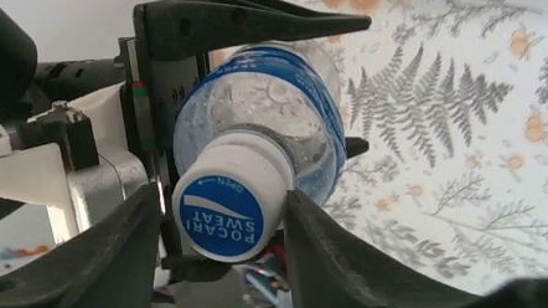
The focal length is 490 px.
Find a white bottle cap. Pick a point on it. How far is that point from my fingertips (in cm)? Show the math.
Where the fingertips would meet: pixel (221, 196), depth: about 14.9 cm
White bottle cap: pixel (228, 198), depth: about 12.5 cm
Forward = object depth - fingertip depth = 12.5 - 14.9 = -2.4 cm
Right of the fingertips: about 0.2 cm
Down from the fingertips: about -0.3 cm
Total distance = sqrt(forward^2 + right^2 + down^2) = sqrt((-2.4)^2 + 0.2^2 + (-0.3)^2) = 2.4 cm
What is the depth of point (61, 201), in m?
0.155
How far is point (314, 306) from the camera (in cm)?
10.5
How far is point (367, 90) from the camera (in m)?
0.453
